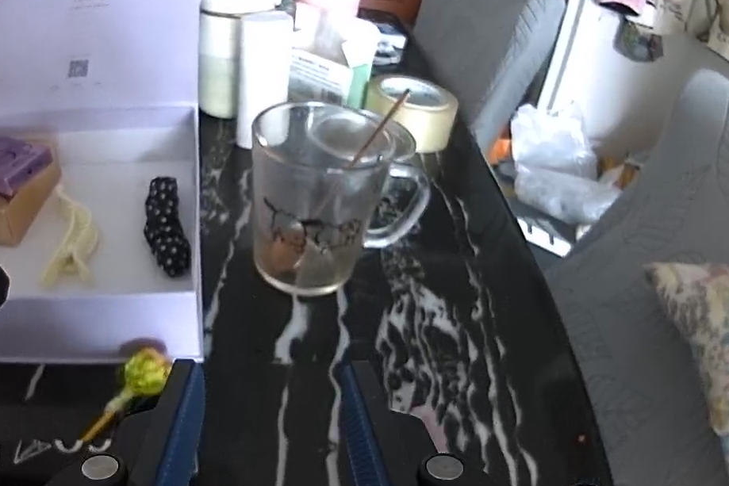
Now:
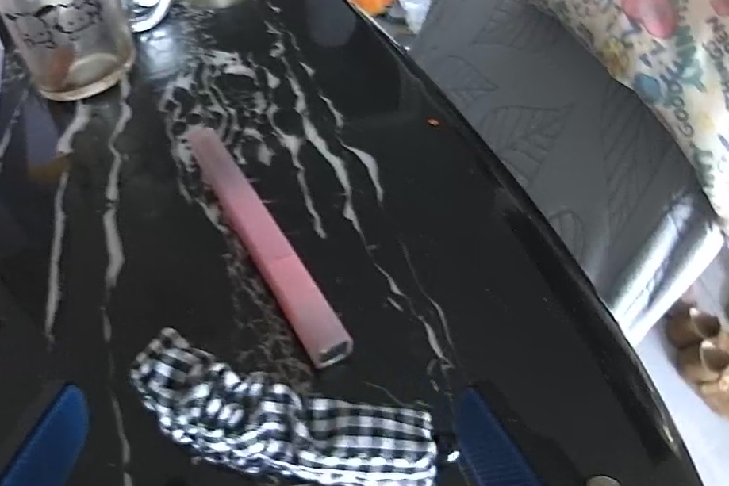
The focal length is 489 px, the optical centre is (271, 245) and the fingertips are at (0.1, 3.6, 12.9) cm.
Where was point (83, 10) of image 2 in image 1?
[345, 233]
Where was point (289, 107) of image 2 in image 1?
[483, 391]
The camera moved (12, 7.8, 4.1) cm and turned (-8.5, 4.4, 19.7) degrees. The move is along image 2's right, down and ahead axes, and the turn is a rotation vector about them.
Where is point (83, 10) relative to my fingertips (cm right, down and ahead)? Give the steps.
Match in image 1: (345, 233)
Lens distortion: too large to triangulate
Depth ≈ 24.9 cm
Right of the camera ≈ -11.1 cm
Down from the camera ≈ -13.8 cm
Offset = (right, down, depth) - fingertips = (-11.1, -13.8, 24.9) - (0.1, 3.6, 12.9) = (-11.2, -17.4, 12.0) cm
Would the fingertips close on that exact spot? no
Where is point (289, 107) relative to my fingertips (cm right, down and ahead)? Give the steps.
Match in image 1: (483, 391)
Lens distortion: too large to triangulate
Depth ≈ 26.0 cm
Right of the camera ≈ 0.9 cm
Down from the camera ≈ -7.5 cm
Offset = (right, down, depth) - fingertips = (0.9, -7.5, 26.0) - (0.1, 3.6, 12.9) = (0.8, -11.1, 13.1) cm
Would the fingertips close on that exact spot? no
